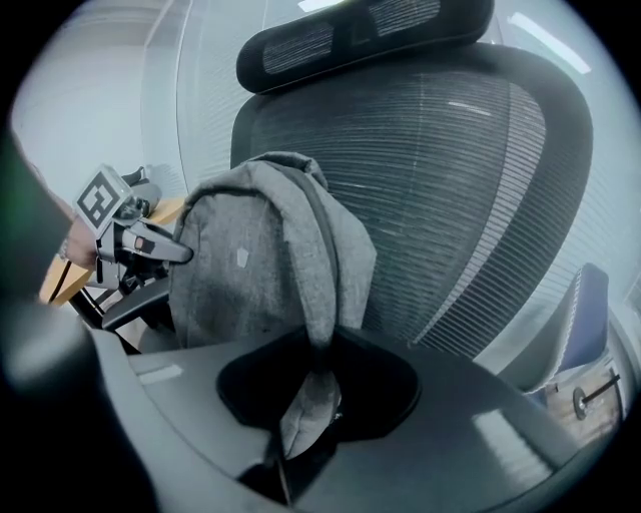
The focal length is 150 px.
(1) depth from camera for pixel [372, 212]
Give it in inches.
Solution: 10.3
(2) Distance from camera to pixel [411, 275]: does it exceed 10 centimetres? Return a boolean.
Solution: True
